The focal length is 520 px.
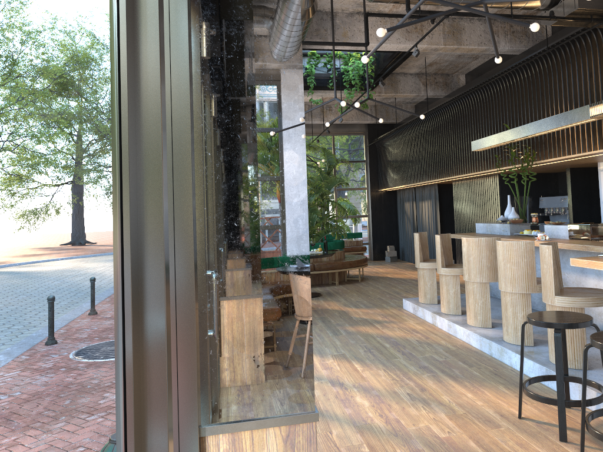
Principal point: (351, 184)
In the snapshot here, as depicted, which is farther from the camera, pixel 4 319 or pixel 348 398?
pixel 348 398

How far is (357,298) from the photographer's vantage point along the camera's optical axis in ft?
28.9

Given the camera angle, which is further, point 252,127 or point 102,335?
point 252,127

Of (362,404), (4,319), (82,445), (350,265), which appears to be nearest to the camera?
(4,319)

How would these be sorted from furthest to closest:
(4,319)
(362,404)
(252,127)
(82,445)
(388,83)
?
(388,83), (362,404), (252,127), (82,445), (4,319)

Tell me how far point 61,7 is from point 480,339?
5.27 m

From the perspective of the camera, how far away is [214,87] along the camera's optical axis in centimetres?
178

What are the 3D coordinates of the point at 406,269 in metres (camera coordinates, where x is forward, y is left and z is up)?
(12.61, -1.34, -2.07)

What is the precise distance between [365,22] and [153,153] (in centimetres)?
520

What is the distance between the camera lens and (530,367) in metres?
4.40

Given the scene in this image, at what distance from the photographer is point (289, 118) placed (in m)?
1.83

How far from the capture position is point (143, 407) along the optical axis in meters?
0.94

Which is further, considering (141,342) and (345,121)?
(345,121)

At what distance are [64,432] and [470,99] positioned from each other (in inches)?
365

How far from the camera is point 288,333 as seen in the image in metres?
1.78

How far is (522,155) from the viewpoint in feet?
25.6

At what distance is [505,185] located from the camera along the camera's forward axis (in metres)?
9.54

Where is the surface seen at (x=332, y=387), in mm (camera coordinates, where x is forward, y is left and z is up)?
(4359, 155, -1696)

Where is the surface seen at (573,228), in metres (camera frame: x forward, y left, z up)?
(5.70, -2.42, -0.48)

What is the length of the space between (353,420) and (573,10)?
14.0 feet

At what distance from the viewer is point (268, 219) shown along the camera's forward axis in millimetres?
1792

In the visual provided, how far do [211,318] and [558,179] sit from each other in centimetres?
915

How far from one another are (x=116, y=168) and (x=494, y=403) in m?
3.71
